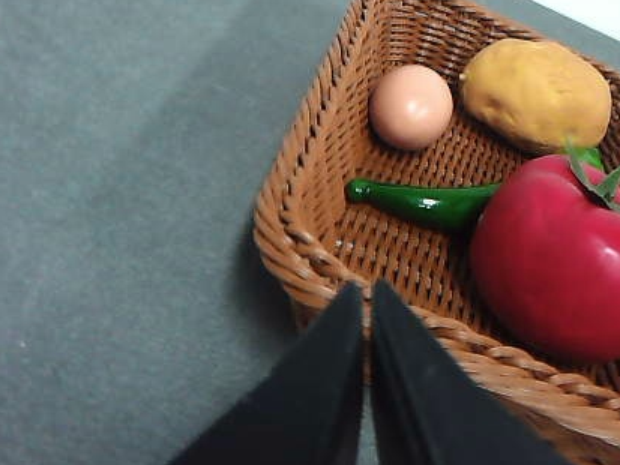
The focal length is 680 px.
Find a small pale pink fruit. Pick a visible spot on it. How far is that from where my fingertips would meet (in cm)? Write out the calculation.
Where the fingertips would meet: at (372, 301), depth: about 12.3 cm
Small pale pink fruit: at (412, 105), depth: about 34.1 cm
Ahead = object depth - fingertip depth = 34.1 - 12.3 = 21.8 cm
Right of the fingertips: about 2.2 cm
Down from the fingertips: about -4.6 cm
Distance = sqrt(ahead^2 + right^2 + down^2) = sqrt(21.8^2 + 2.2^2 + (-4.6)^2) = 22.4 cm
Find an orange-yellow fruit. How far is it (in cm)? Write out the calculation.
Position in the image: (536, 92)
Opposite edges: (476, 54), (602, 135)
Size in pixels = sqrt((602 - 476)^2 + (135 - 54)^2) = 150 px
Physical size: about 8.8 cm
Distance = focal length * physical size / size in pixels = 680 * 8.8 / 150 = 39.9 cm
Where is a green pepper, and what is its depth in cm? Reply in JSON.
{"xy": [422, 203], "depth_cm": 31.0}
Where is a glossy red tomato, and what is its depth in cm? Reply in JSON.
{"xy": [574, 263], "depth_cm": 24.9}
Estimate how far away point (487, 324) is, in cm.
29.1
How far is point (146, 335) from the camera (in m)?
0.232
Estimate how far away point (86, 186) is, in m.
0.272
